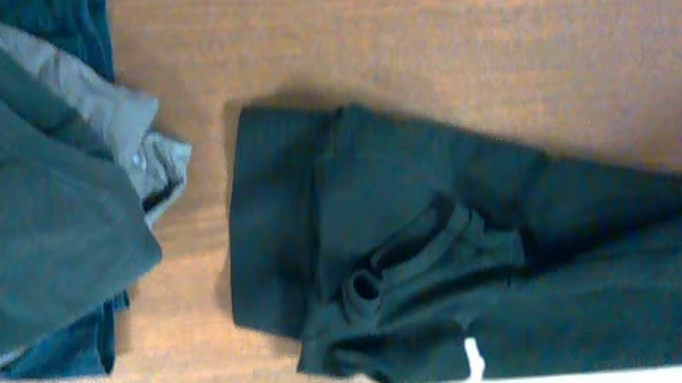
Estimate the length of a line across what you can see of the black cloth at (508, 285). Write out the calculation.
Actual size: about 18.6 cm
Opposite edges: (508, 143), (508, 375)
Size in the image = 375 - 143 = 232 px
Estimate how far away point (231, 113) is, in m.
0.41
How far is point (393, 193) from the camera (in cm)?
37.5
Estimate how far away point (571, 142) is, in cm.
41.6
